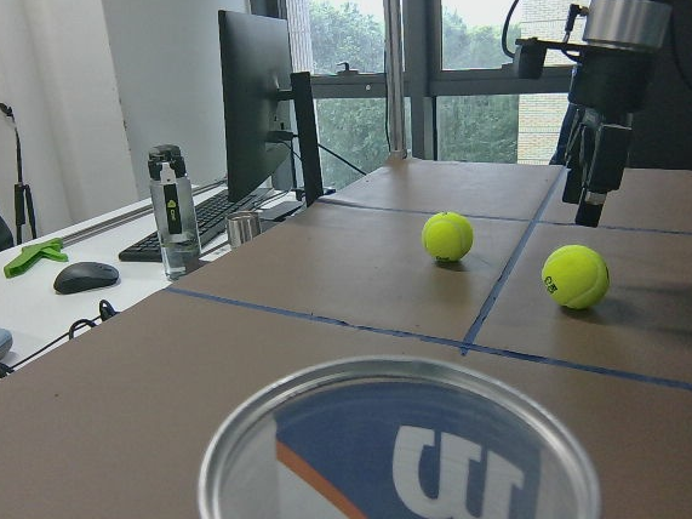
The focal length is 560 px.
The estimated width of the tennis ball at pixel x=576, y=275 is 7 cm.
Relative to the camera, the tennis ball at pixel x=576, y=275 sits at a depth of 58 cm.
